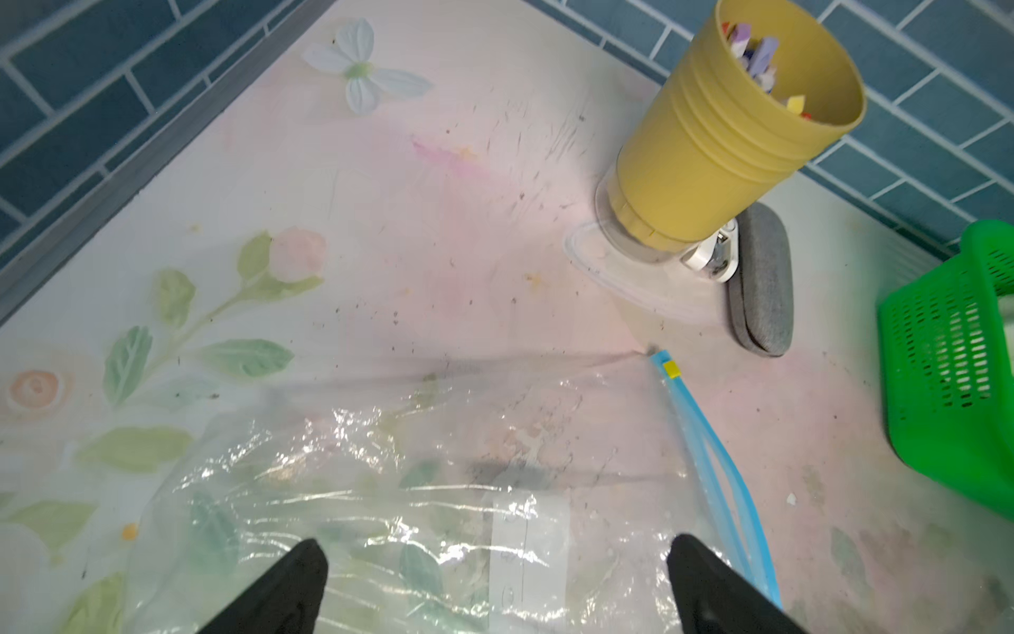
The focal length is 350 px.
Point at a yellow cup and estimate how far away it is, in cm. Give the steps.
Pixel: (716, 143)
Endpoints: (678, 64), (771, 187)
Size in the image = √((771 - 678)² + (187 - 64)²) = 154 px
Physical size ≈ 10.1 cm
Depth = focal length × physical size / size in the image = 350 × 10.1 / 154 = 23.0 cm
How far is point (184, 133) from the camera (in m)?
0.284
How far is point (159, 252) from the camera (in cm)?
24.8
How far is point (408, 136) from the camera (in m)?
0.332
